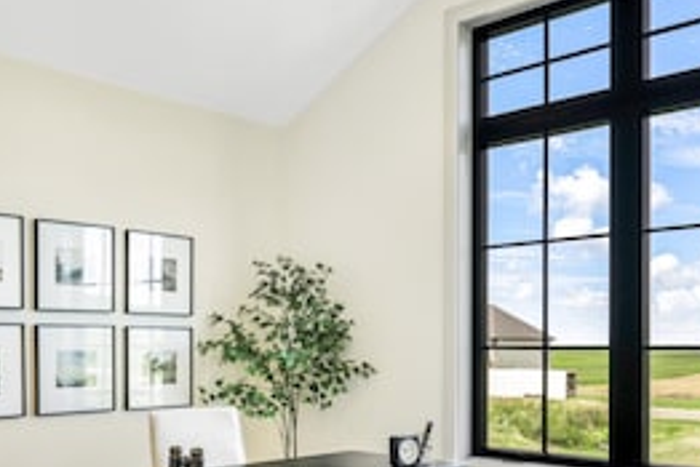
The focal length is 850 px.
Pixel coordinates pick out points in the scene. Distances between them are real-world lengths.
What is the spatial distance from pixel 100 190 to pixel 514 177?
83.7 inches

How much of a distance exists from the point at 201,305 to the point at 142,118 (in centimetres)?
109

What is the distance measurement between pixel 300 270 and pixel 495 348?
1.20 meters

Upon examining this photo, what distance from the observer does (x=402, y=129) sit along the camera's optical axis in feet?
15.8

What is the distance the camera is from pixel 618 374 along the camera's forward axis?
13.3 ft

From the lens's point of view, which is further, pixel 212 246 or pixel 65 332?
pixel 212 246

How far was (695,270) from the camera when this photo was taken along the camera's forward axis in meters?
3.95

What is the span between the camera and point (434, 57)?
4750 mm

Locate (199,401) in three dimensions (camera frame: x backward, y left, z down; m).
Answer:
(-4.79, 0.88, 0.98)

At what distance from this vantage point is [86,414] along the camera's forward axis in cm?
418

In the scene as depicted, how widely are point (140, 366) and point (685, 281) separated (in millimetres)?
2663

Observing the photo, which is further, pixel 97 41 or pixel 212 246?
pixel 212 246

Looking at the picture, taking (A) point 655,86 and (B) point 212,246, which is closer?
(A) point 655,86

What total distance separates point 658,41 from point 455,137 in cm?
99

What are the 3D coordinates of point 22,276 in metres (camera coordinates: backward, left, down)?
(-3.95, 1.58, 0.20)

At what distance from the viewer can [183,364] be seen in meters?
4.71

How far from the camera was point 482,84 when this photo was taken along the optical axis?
474 centimetres

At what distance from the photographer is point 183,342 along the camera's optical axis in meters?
4.72

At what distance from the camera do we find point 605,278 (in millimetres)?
4181

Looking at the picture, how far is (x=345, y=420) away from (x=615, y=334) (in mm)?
1565

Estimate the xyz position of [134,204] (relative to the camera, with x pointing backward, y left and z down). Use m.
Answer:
(-4.55, 1.17, -0.15)
